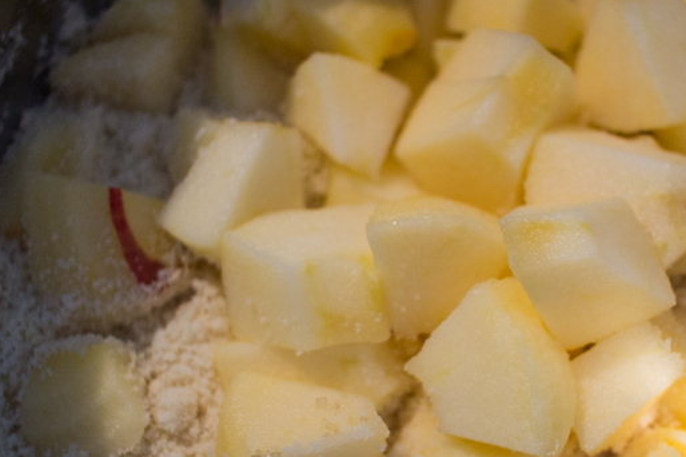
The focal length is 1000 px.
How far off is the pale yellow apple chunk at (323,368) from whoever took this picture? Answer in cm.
14.8 centimeters
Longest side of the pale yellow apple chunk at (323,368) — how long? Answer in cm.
2.9 centimeters
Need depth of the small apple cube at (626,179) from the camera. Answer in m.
0.148 meters
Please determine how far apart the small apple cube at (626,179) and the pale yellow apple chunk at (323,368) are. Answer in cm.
5.3 centimeters
